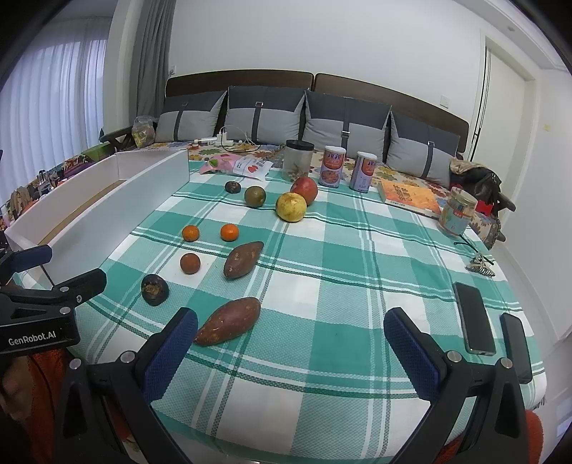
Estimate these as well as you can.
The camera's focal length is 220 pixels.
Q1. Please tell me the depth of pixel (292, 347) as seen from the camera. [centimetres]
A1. 23.5cm

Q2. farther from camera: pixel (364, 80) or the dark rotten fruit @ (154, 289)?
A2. pixel (364, 80)

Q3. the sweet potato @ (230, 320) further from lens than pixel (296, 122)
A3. no

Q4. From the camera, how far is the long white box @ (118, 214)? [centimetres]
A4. 31.8cm

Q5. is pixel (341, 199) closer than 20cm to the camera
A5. no

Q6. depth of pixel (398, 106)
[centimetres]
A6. 119.8cm

